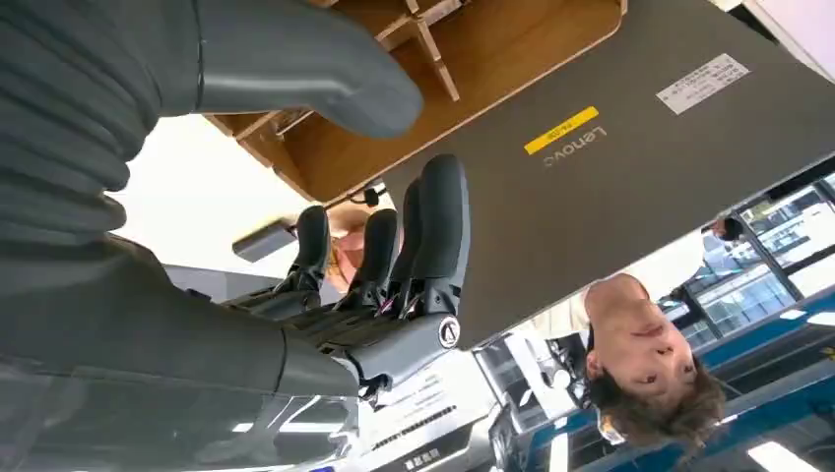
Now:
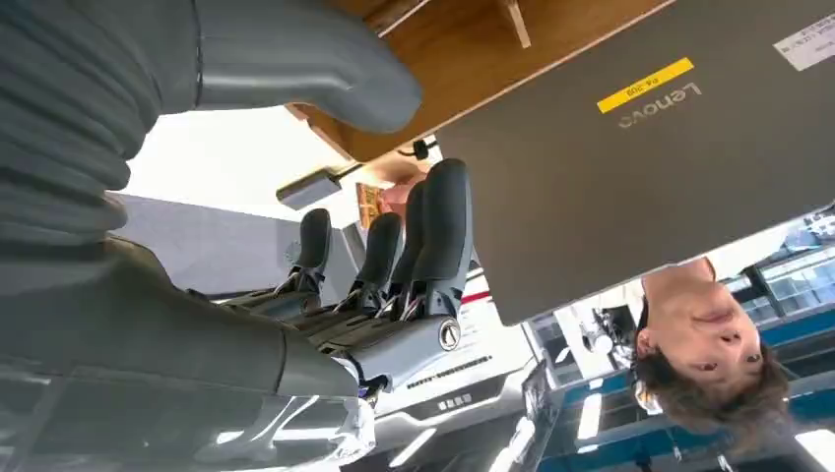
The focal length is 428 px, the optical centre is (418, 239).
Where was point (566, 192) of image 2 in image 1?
[505, 224]
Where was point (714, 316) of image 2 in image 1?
[648, 330]
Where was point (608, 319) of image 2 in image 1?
[563, 354]
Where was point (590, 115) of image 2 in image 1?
[518, 156]
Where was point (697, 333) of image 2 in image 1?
[635, 348]
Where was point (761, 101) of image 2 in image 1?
[654, 139]
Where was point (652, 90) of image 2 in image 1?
[568, 134]
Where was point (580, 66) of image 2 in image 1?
[507, 116]
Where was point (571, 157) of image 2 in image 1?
[507, 194]
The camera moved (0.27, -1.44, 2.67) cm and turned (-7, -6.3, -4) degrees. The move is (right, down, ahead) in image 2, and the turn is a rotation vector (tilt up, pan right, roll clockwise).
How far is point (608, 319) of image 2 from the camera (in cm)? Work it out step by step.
Same point in image 1: (563, 354)
Lens distortion: small
Corrected for the turn = (563, 354) rotated by (7, 6.3, 4) degrees = (606, 315)
Shift in y = 315 - 319 = -4 px, too small to triangulate
Estimated depth ~ 179.7 cm
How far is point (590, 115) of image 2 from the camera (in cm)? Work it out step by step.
Same point in image 1: (518, 156)
Lens distortion: small
Corrected for the turn = (518, 156) rotated by (7, 6.3, 4) degrees = (581, 106)
Shift in x = 581 - 590 = -9 px, too small to triangulate
Estimated depth ~ 36.1 cm
